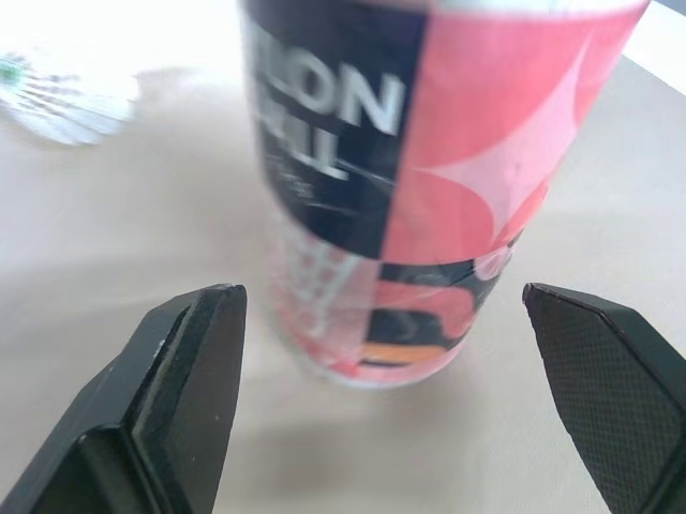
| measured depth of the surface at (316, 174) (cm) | 7.1 |
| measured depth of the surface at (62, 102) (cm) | 17.5 |
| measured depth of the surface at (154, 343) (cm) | 6.5 |
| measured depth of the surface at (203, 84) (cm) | 18.5 |
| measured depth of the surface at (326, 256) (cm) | 8.2 |
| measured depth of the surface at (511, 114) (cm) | 6.1 |
